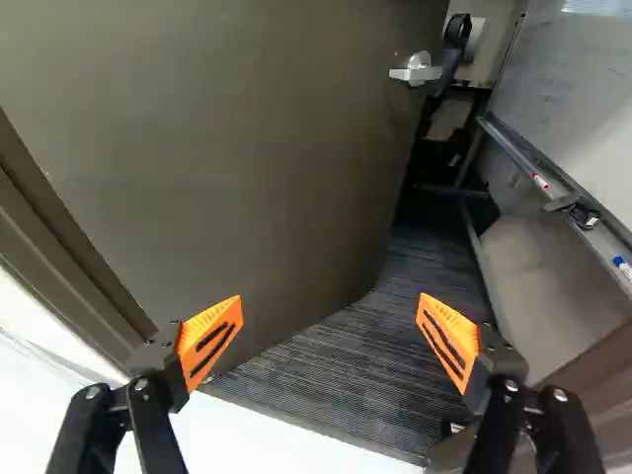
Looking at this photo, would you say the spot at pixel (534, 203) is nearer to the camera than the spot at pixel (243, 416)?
no
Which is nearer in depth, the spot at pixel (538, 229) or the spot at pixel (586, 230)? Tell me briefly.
That would be the spot at pixel (586, 230).
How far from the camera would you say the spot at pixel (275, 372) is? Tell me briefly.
Roughly 100.4 cm.
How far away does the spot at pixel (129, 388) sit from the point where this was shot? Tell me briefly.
I'd estimate 10.0 cm.
